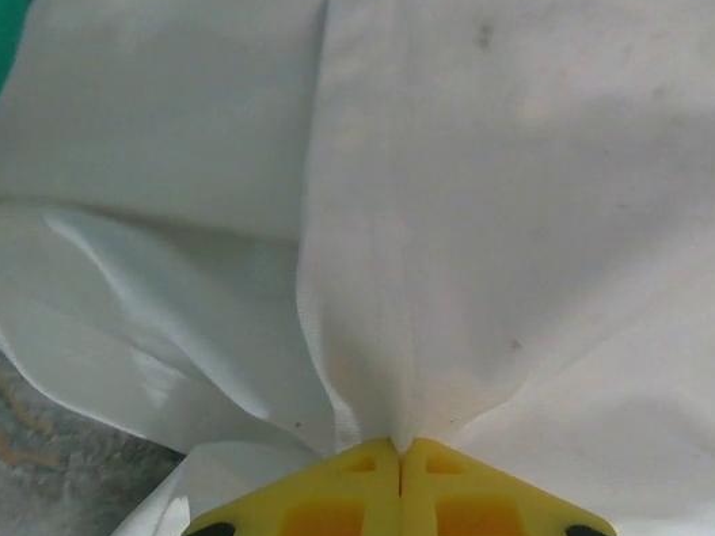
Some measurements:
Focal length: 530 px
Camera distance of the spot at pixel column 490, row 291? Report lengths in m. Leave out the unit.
0.177
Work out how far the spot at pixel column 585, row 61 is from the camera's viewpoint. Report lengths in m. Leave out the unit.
0.183
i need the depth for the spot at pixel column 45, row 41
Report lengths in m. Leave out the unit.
0.151
